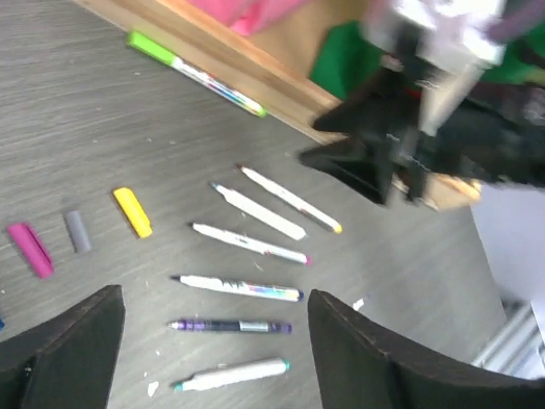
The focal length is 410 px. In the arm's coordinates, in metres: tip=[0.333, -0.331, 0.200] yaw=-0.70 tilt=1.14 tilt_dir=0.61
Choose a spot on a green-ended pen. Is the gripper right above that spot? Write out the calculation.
Green-ended pen: pixel (138, 40)
Where the gripper would land: (95, 310)
Gap right in the picture: about 0.015 m
Gap up in the picture: about 0.220 m
Picture right, in the arm's axes = (cos(yaw), sin(yaw)) = (cos(-0.70), sin(-0.70)) = (0.765, -0.644)
Picture up, in the arm's axes = (-sin(yaw), cos(yaw)) = (0.644, 0.765)
Move = gap right * picture right + gap up * picture up = 0.015 * (0.765, -0.644) + 0.220 * (0.644, 0.765) = (0.153, 0.159) m
Target = tip + move = (0.333, -0.331) + (0.153, 0.159) = (0.486, -0.172) m
Length of the move = sqrt(0.153^2 + 0.159^2) = 0.221 m
Lined up (within 0.02 m)? 0.221 >= 0.02, so no
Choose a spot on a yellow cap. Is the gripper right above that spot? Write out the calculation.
Yellow cap: pixel (127, 200)
Where the gripper would land: (95, 310)
Gap right in the picture: about 0.016 m
Gap up in the picture: about 0.084 m
Picture right, in the arm's axes = (cos(yaw), sin(yaw)) = (cos(-0.70), sin(-0.70)) = (0.765, -0.644)
Picture up, in the arm's axes = (-sin(yaw), cos(yaw)) = (0.644, 0.765)
Move = gap right * picture right + gap up * picture up = 0.016 * (0.765, -0.644) + 0.084 * (0.644, 0.765) = (0.066, 0.054) m
Target = tip + move = (0.333, -0.331) + (0.066, 0.054) = (0.399, -0.277) m
Length of the move = sqrt(0.066^2 + 0.054^2) = 0.085 m
Lined up (within 0.02 m)? 0.085 >= 0.02, so no
